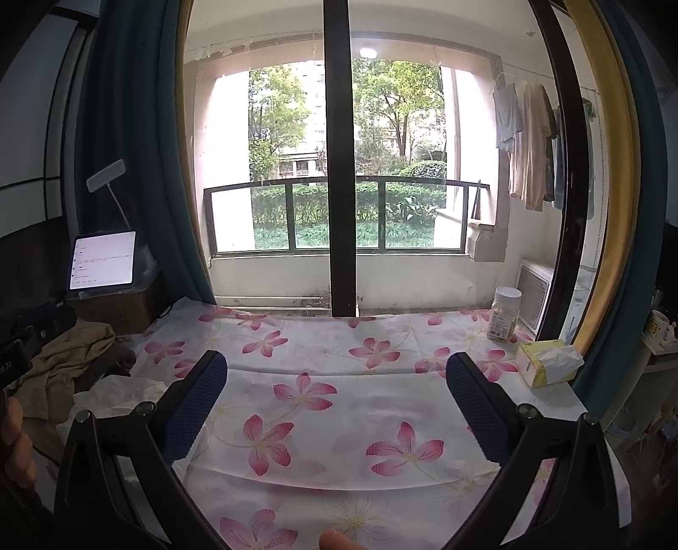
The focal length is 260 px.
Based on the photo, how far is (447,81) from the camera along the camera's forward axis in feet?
5.340

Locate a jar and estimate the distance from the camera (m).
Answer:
(502,312), 0.482 m

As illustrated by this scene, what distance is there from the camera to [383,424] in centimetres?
34.7

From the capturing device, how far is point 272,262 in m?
2.109

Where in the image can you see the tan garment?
(68, 355)

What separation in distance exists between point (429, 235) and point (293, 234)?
115.2 cm

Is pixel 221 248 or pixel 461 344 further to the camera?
pixel 221 248

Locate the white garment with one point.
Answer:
[114, 393]

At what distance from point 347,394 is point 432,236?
77.95 inches

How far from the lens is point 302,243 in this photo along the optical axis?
217.2 cm

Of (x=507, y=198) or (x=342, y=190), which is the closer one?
(x=342, y=190)

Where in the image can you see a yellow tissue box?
(546, 361)

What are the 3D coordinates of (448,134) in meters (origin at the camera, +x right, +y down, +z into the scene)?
(0.960, -1.263, 1.832)

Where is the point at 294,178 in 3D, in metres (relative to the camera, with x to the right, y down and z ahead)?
(-0.336, -0.833, 1.975)

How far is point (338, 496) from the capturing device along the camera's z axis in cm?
23.7

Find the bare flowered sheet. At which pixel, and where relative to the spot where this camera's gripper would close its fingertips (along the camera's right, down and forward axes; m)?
[339, 406], offset (0.004, 0.165, 0.260)

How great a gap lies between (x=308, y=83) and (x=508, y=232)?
2.073 m

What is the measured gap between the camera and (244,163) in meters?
1.966

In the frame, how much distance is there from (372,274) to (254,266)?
97.7cm

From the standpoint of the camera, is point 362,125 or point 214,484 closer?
point 214,484

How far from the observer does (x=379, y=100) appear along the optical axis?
176.2 centimetres

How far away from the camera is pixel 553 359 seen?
33.3 cm
